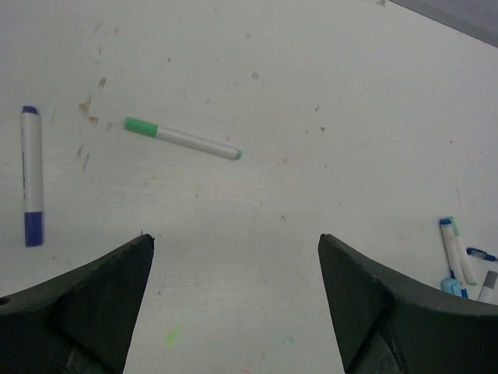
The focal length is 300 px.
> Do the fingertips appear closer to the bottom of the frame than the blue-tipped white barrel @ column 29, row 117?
Yes.
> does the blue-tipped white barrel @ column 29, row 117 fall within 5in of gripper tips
No.
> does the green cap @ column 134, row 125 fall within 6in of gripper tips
No.
